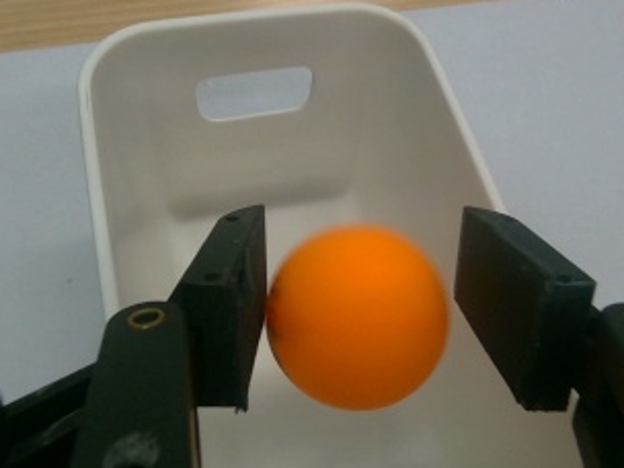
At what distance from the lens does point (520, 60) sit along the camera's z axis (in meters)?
0.272

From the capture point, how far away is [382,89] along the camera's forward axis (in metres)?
0.155

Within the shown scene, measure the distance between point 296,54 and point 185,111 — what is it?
4.3cm

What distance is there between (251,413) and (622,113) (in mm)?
268

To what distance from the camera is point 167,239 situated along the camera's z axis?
196 mm

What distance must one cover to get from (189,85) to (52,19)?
193 millimetres

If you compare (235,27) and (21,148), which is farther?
(21,148)

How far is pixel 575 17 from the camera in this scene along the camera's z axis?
29.2 cm

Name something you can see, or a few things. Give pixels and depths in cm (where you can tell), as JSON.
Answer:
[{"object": "white bin", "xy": [138, 124], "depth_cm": 14.7}, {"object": "orange ball", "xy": [356, 317]}]

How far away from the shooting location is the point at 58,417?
6.7cm

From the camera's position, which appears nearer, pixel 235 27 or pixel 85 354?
pixel 235 27

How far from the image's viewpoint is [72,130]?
226 mm

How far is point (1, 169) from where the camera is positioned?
215 millimetres

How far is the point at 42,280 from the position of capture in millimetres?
196

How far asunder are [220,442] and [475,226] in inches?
5.34

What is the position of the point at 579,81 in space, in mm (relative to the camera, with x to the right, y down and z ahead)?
(164, -94, 269)

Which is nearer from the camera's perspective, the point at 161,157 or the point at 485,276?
the point at 485,276

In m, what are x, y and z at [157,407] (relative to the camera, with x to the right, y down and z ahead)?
(-0.019, 0.021, 0.053)
